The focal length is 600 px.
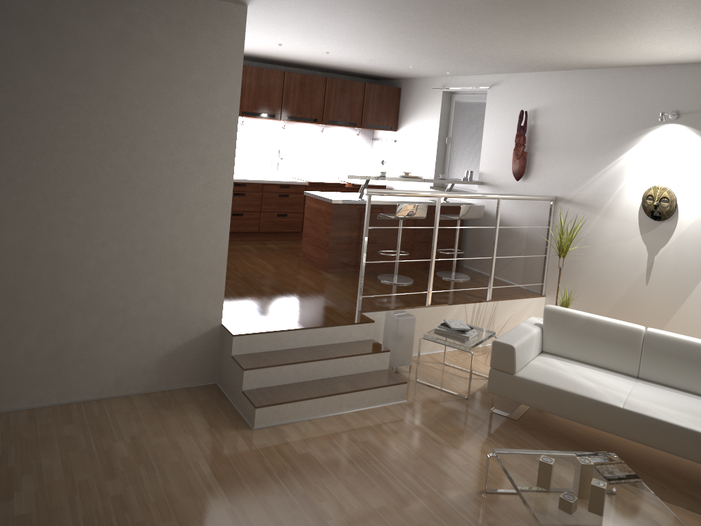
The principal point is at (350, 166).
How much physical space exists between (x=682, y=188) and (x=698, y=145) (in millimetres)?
379

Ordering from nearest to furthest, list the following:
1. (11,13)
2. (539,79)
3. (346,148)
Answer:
(11,13) < (539,79) < (346,148)

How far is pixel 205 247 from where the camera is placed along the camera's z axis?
436 cm

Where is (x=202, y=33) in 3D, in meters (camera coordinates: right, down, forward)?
(-1.03, -0.93, 4.20)

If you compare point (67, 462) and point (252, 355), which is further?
point (252, 355)

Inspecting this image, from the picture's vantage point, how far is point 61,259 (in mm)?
3881

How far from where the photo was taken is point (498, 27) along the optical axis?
4.27 m

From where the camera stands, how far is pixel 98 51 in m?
3.87

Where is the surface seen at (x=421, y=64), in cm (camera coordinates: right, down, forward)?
(80, -116, 675)

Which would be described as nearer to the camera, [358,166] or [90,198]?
[90,198]

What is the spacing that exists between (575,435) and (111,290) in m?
3.35

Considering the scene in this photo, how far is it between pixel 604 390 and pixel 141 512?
293 centimetres

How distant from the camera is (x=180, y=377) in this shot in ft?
14.3

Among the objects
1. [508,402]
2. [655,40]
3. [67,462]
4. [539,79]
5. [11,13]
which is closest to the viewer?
[67,462]

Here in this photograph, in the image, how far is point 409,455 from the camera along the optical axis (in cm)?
371

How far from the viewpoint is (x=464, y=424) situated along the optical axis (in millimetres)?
4198

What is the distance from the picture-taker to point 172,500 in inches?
121

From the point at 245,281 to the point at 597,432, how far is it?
3.22m

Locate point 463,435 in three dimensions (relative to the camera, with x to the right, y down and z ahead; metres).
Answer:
(0.76, 1.81, 4.04)

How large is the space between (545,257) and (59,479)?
478cm

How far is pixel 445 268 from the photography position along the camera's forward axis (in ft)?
23.4

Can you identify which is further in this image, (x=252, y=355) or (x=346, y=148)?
(x=346, y=148)

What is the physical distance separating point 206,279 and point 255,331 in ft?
1.73
